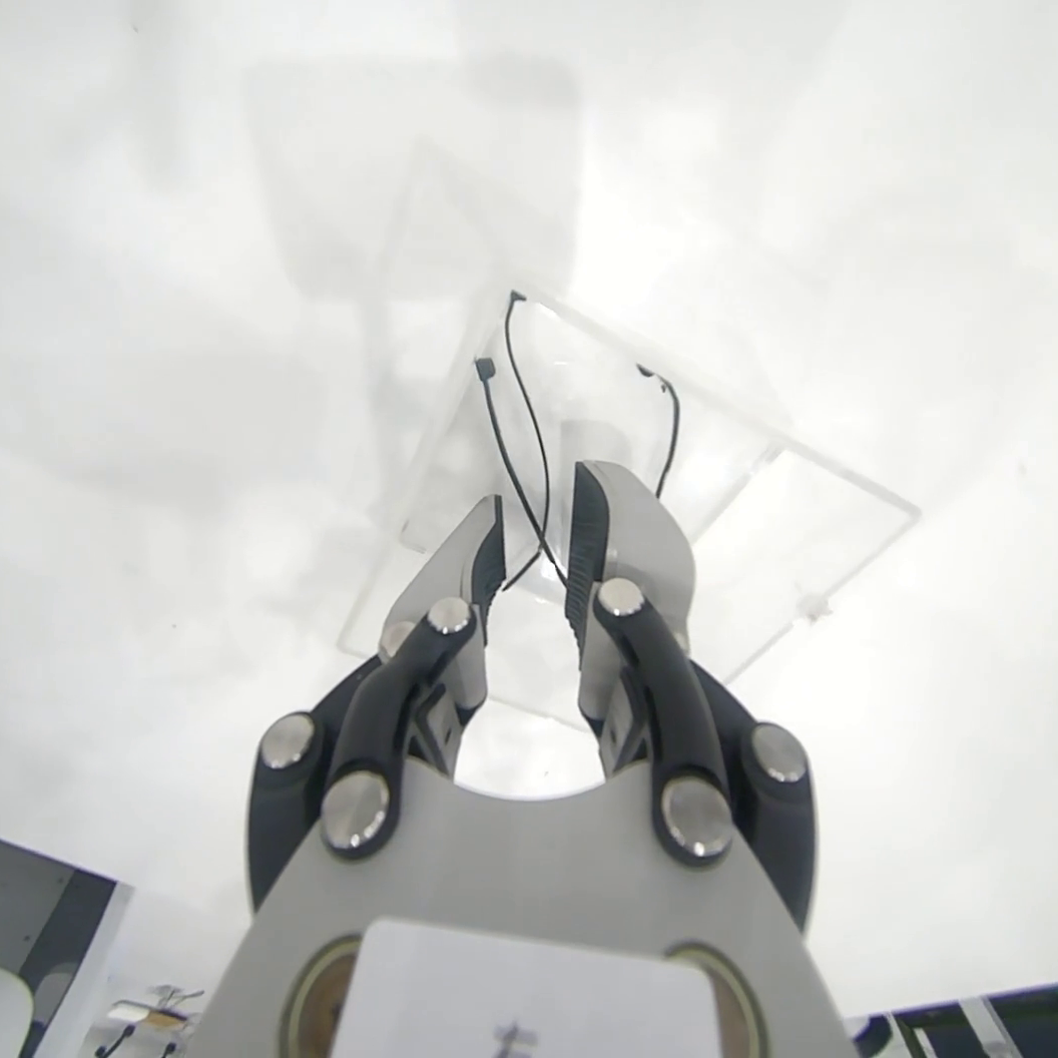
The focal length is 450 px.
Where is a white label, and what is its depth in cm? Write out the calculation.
Location: (431, 990)
Edges: (350, 988), (711, 988)
Apparent size = 711 − 350 = 361 px
True size ≈ 3.6 cm
Distance = focal length × true size ÷ apparent size = 450 × 3.6 ÷ 361 = 4.5 cm
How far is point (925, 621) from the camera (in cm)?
15.7
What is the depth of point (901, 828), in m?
0.225
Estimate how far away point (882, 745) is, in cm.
19.2
